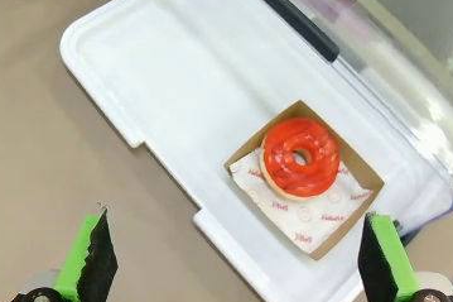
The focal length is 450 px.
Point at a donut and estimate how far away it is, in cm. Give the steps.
Position in the image: (298, 148)
Endpoints: (300, 118), (300, 199)
Apparent size = 199 - 118 = 81 px
Physical size ≈ 9.2 cm
Depth = focal length * physical size / apparent size = 450 * 9.2 / 81 = 51.1 cm
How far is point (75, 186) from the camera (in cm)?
47.7
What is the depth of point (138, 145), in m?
0.510
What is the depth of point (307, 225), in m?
0.486
